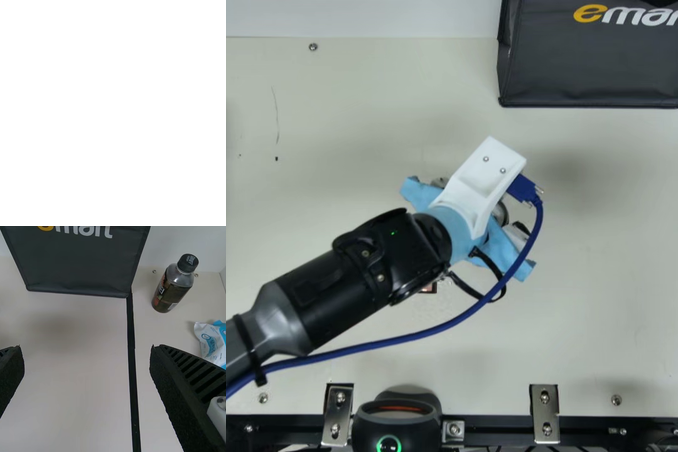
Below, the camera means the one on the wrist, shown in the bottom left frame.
<question>Give me the range from the camera to the spot at 188,274.
A) 0.422 m B) 0.198 m</question>
<answer>A</answer>
<question>Depth of the spot at 145,280 from the viewer?
A) 0.584 m B) 0.230 m C) 0.932 m D) 0.366 m</question>
<answer>A</answer>
<question>Identify whichever of the spot at 101,426 and the spot at 74,334 lies farther from the camera.
A) the spot at 101,426 B) the spot at 74,334</question>
<answer>B</answer>
<question>The spot at 51,308 is how far from the camera?
A) 0.496 m B) 0.242 m</question>
<answer>A</answer>
<question>distance camera the spot at 127,298
A) 1.264 m B) 0.544 m C) 0.829 m D) 0.357 m</question>
<answer>B</answer>
<question>Looking at this photo, what's the depth of the spot at 5,417?
A) 0.730 m B) 0.372 m</question>
<answer>B</answer>
